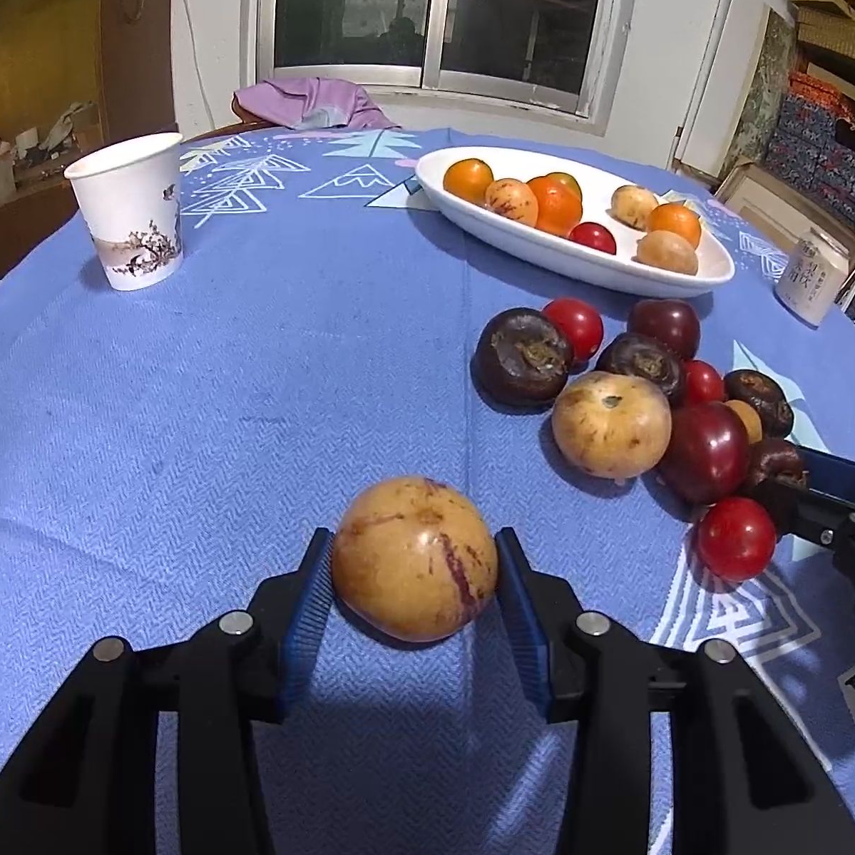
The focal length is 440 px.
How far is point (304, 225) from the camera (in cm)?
27.2
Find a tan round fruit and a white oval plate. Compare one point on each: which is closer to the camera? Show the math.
Tan round fruit: pixel (413, 547), depth ≈ 9.8 cm
White oval plate: pixel (548, 250), depth ≈ 21.4 cm
Compare the depths: 9.8 < 21.4
Closer: tan round fruit
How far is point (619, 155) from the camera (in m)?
1.166
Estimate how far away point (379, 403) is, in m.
0.171
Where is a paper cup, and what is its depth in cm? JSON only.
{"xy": [128, 186], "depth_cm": 16.6}
